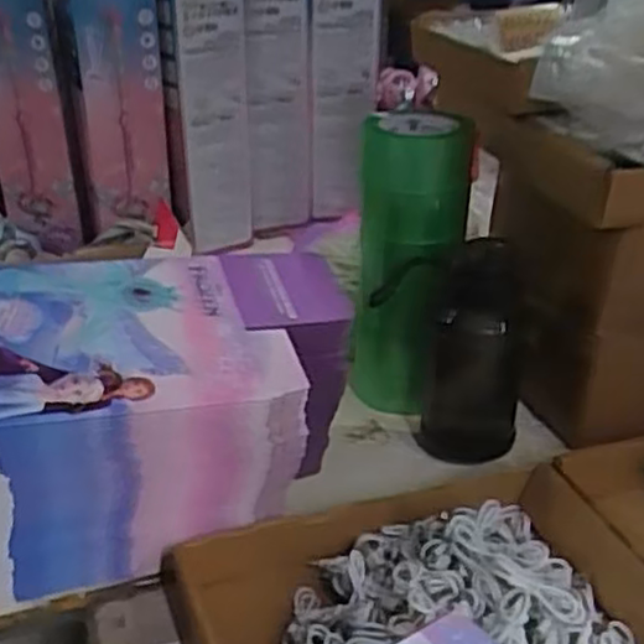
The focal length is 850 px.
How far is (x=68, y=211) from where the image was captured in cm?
131.8

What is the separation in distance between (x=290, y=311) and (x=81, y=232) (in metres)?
0.680

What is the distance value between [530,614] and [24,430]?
15.88 inches

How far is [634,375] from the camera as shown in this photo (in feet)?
3.004

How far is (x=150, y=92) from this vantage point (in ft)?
4.119

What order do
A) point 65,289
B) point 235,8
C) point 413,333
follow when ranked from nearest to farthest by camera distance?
point 65,289, point 413,333, point 235,8

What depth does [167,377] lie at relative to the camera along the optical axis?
2.174 feet

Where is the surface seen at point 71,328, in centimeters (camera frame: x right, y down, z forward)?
(-20.6, 0.5, 68.6)

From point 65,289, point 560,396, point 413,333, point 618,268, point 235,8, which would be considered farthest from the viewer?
point 235,8

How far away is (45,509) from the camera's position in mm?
670

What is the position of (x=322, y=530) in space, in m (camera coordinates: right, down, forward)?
(0.000, 0.190, 0.768)

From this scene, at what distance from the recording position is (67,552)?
28.02 inches

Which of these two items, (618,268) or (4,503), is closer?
(4,503)

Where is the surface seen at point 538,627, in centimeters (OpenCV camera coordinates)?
(16.0, 22.7, 64.0)

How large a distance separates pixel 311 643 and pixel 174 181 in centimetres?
83.8

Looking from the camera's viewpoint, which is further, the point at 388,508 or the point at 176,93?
the point at 176,93

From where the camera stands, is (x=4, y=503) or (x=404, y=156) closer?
(x=4, y=503)

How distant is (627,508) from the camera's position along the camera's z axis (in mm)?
883

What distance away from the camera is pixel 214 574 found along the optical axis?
749 mm

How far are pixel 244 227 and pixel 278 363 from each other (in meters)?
0.715

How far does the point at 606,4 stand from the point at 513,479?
442mm

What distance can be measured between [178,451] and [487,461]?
0.390m

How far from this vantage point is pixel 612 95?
0.764 meters
